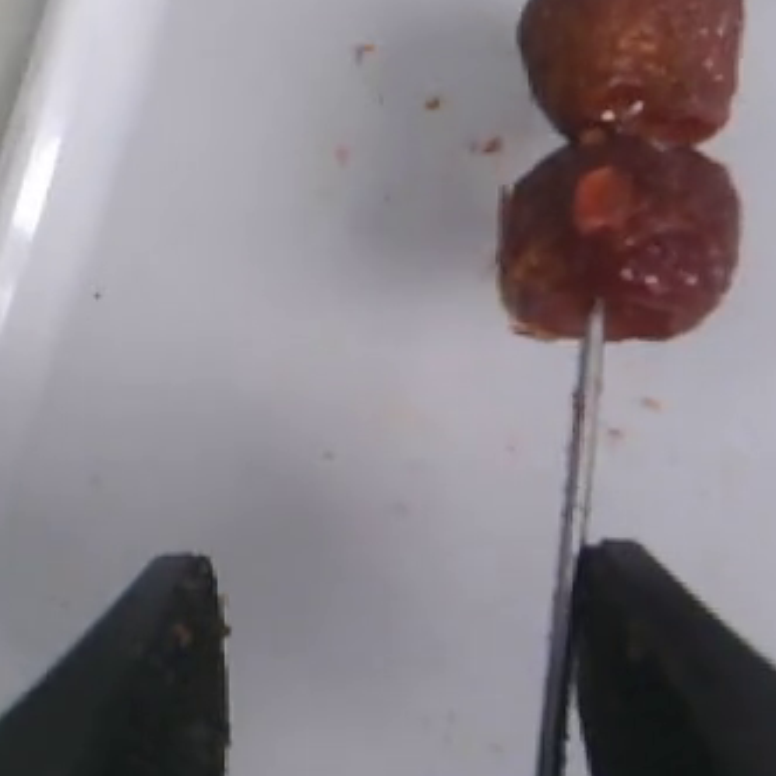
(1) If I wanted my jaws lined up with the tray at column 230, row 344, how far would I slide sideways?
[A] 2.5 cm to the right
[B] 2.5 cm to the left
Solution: B
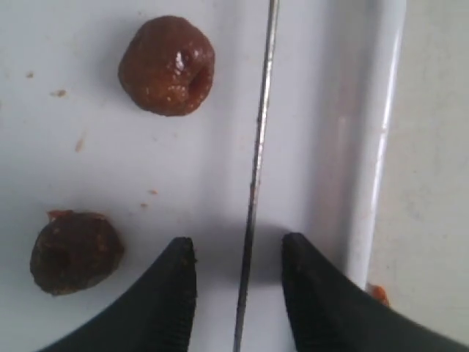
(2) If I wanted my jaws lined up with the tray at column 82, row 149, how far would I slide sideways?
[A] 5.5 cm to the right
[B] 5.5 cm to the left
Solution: B
